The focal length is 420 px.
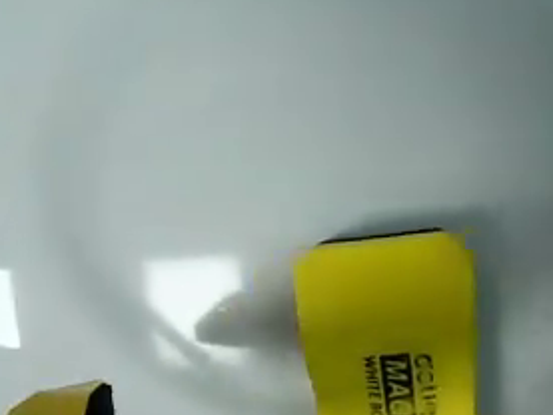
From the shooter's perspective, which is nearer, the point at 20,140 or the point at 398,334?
the point at 398,334

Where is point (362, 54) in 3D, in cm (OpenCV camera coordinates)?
(2.8, -5.2, 13.5)

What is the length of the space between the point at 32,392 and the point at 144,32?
7.11 inches

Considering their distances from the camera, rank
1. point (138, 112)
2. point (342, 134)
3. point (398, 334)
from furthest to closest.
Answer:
point (138, 112) → point (342, 134) → point (398, 334)

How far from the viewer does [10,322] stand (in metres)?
0.18

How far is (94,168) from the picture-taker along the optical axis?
16.3cm

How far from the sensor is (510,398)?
0.396 feet

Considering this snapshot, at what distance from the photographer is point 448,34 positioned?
128mm

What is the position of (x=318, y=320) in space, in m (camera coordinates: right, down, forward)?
(0.011, 0.032, 0.115)

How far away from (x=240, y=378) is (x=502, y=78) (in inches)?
5.56

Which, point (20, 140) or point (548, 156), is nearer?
point (548, 156)

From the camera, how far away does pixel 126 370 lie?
159 millimetres

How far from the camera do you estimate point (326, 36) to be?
0.14 m

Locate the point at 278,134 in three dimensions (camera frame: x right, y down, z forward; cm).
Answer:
(0.0, -2.5, 14.3)

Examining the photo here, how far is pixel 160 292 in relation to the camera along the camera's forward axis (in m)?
0.15

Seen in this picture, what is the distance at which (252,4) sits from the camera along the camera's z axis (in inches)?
5.75

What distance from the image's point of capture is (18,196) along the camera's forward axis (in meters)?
0.18

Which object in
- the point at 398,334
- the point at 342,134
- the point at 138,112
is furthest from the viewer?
the point at 138,112

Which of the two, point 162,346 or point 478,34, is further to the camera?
point 162,346

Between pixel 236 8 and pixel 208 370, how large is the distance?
136 mm

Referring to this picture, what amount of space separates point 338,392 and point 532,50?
0.13 m

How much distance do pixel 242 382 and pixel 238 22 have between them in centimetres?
13.3
